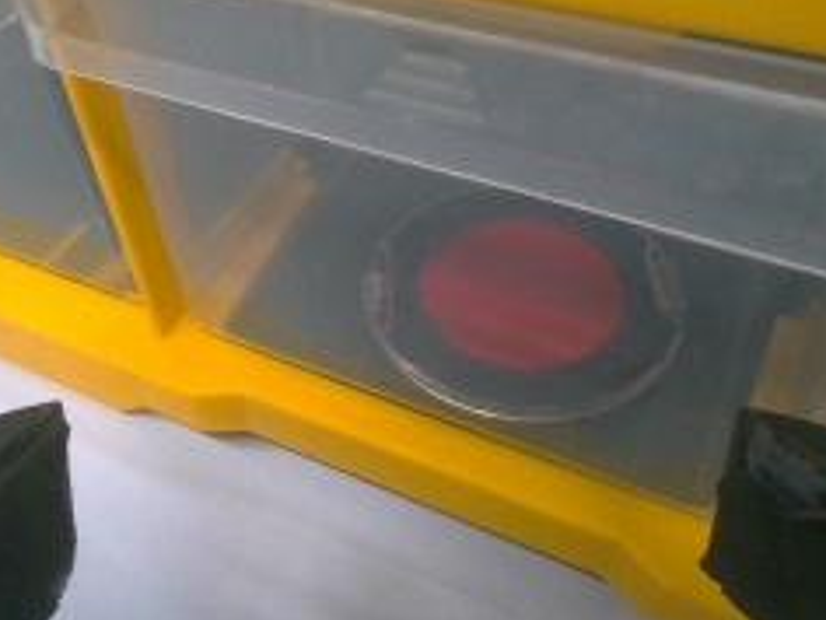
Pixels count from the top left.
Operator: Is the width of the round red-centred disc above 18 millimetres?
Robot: Yes
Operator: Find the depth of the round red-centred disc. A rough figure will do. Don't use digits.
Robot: One hundred seven millimetres
